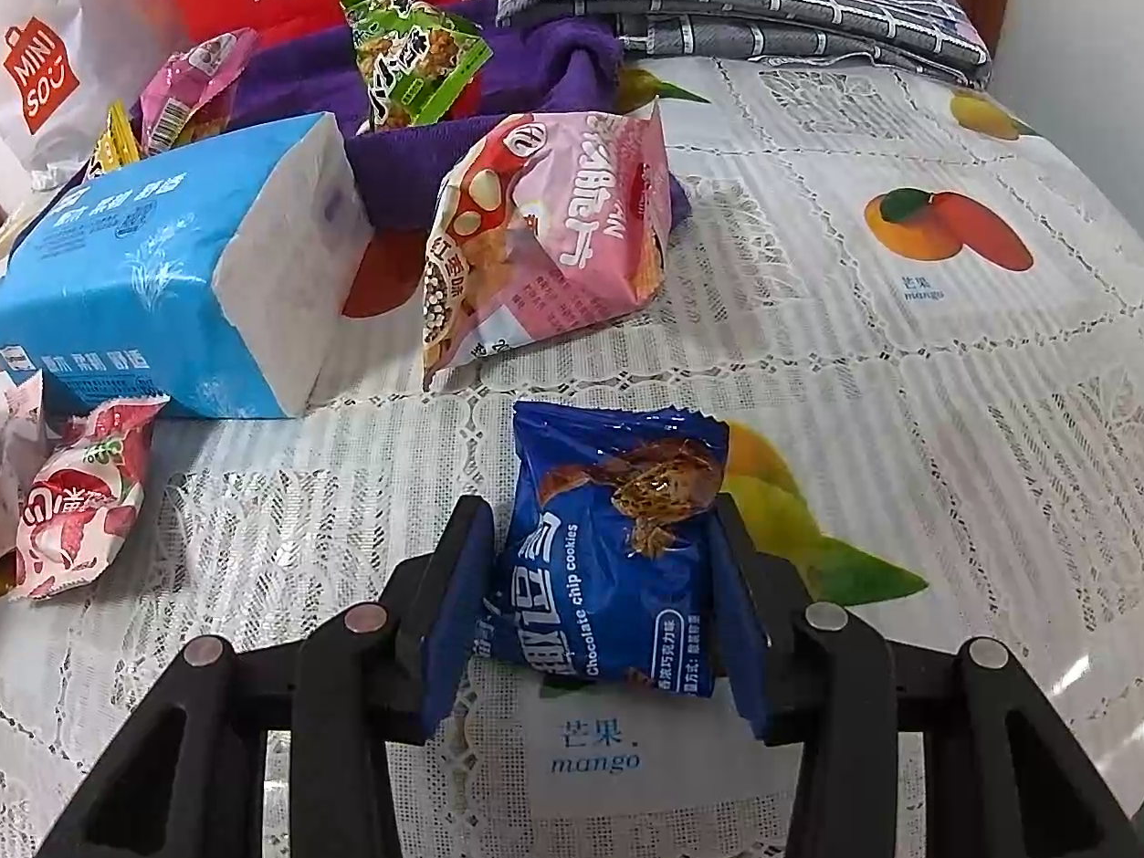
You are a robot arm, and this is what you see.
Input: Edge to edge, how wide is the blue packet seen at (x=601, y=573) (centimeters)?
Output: roughly 4.0 cm
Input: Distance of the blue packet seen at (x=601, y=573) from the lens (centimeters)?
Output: roughly 10.0 cm
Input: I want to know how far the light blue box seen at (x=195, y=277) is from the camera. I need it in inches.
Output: roughly 4.2 in
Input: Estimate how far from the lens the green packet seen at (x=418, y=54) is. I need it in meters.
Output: roughly 0.178 m
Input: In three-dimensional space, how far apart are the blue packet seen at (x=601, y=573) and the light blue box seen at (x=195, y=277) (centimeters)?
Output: roughly 11.3 cm
